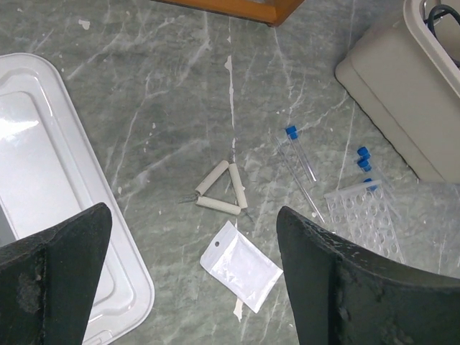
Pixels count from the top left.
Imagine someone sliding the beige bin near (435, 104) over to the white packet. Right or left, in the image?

left

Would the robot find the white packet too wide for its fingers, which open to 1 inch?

Yes

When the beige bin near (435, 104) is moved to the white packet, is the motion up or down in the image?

down

